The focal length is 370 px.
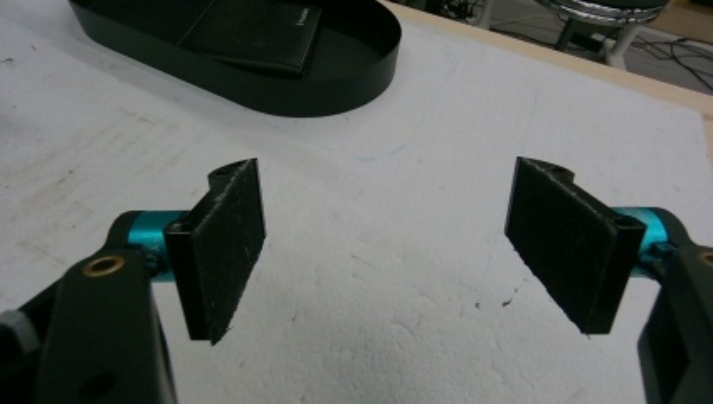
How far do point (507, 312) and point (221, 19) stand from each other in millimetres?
305

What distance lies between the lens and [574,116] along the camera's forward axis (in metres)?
0.278

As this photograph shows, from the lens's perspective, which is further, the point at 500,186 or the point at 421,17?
the point at 421,17

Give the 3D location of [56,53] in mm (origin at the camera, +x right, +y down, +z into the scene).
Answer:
(-235, -117, 285)

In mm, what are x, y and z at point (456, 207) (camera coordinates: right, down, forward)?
(59, 4, 213)

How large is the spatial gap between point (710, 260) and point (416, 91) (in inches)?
9.29

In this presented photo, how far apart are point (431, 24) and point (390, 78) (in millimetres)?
126

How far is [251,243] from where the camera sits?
10.3 centimetres

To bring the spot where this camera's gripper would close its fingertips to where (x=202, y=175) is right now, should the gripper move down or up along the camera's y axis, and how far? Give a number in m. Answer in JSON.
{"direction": "up", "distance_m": 0.022}

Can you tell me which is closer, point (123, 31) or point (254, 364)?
point (254, 364)

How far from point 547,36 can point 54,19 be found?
1988 millimetres

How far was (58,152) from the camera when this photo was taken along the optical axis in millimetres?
219

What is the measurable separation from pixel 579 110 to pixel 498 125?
7.5 centimetres

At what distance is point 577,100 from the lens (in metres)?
0.293

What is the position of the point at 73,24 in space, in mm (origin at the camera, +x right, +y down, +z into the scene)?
(-245, -154, 315)

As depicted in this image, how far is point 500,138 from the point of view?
256 mm

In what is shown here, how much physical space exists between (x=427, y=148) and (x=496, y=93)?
9.5cm

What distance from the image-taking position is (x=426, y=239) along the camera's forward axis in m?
0.197

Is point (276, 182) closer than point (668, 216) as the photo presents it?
No

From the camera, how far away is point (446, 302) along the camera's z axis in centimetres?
17.5

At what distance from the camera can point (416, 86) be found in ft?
0.949

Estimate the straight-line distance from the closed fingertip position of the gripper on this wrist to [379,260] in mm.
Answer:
78

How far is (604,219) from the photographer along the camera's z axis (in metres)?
0.077

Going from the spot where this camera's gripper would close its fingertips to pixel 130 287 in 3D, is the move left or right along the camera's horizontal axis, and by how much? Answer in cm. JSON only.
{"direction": "left", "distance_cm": 4.8}

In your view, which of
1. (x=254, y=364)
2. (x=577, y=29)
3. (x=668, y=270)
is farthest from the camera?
(x=577, y=29)

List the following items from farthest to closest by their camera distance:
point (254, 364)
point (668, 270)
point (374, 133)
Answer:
1. point (374, 133)
2. point (254, 364)
3. point (668, 270)

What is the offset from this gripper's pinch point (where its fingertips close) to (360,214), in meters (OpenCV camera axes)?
(-0.006, 0.001, 0.092)
